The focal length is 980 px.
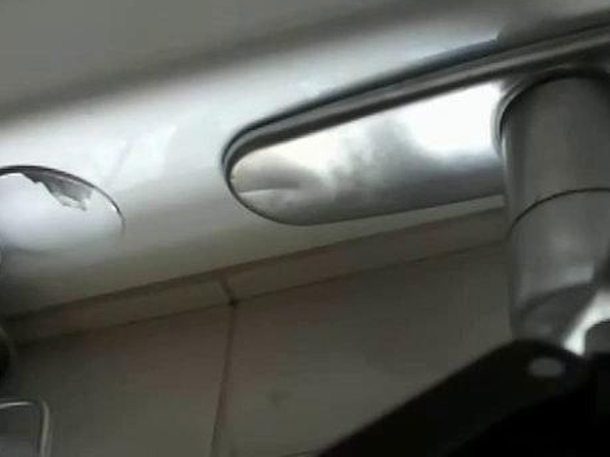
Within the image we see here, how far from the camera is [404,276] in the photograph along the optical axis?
1.283 ft

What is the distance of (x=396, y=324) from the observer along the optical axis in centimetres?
38.0

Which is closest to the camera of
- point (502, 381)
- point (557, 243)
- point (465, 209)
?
point (502, 381)

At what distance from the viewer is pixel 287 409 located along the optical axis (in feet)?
1.243

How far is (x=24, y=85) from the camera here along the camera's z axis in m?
0.345

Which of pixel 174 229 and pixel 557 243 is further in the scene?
pixel 174 229

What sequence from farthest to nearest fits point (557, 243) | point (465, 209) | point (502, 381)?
point (465, 209), point (557, 243), point (502, 381)

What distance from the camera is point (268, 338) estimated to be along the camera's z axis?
0.402 metres

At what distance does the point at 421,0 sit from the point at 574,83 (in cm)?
5.5

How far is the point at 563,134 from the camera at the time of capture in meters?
0.289

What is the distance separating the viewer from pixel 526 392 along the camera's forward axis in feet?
0.366

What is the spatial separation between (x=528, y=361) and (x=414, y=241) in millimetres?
268

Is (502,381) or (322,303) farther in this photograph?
(322,303)

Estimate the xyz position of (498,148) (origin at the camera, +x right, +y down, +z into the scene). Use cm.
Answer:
(6.5, -2.7, 32.9)

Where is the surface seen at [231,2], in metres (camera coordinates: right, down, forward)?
(-0.022, -0.070, 0.311)

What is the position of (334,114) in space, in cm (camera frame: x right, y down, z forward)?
(1.0, -3.8, 33.1)

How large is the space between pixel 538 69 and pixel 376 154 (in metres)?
0.066

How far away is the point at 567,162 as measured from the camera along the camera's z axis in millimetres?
279

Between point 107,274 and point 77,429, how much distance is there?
0.062 m

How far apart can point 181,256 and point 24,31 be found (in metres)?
0.112

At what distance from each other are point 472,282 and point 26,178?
0.165 metres

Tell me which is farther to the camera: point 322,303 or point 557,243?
point 322,303

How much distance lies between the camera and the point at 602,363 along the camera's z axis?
0.126 m
